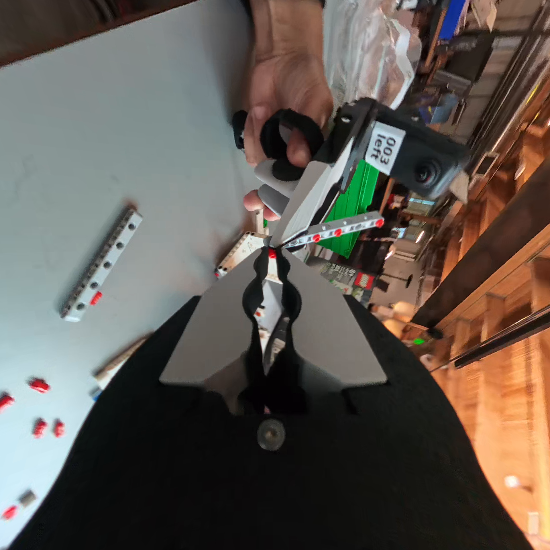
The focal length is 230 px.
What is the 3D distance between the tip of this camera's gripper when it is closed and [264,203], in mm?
57

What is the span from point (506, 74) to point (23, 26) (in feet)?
25.598

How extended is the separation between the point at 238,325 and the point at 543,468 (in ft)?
14.087

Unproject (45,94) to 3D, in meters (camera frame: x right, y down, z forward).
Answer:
(-0.117, -0.092, 0.117)

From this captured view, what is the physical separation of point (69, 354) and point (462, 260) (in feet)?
19.106

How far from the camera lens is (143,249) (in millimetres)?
194

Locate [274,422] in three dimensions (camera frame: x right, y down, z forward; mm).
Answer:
(0, 33, 52)

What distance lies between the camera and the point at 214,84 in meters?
0.202

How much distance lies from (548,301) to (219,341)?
17.061 feet

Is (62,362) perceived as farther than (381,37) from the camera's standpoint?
No

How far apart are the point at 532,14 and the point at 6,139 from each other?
287.19 inches

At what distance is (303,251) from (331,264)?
9.0cm

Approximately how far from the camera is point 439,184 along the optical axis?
196 mm

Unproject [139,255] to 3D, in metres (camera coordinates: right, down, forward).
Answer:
(-0.113, -0.016, 0.193)

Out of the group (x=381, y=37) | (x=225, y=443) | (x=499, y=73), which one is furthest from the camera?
(x=499, y=73)

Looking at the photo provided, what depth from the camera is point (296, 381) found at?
0.076 metres

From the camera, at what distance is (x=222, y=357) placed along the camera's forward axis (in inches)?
2.76

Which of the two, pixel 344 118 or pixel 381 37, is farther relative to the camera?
pixel 381 37

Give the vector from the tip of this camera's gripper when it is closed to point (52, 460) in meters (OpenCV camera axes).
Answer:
(-0.174, 0.161, 0.029)

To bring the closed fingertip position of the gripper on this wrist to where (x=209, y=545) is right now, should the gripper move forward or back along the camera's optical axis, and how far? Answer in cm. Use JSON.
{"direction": "back", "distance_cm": 11.6}

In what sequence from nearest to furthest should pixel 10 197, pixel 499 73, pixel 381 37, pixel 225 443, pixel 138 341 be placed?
pixel 225 443 < pixel 10 197 < pixel 138 341 < pixel 381 37 < pixel 499 73

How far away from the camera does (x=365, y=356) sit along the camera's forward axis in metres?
0.071

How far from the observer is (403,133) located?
197mm

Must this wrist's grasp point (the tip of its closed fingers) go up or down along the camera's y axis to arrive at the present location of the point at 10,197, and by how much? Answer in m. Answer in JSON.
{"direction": "up", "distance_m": 0.024}

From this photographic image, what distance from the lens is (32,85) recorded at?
11.3 cm

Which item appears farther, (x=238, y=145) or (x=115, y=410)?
(x=238, y=145)

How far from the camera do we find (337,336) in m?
0.077
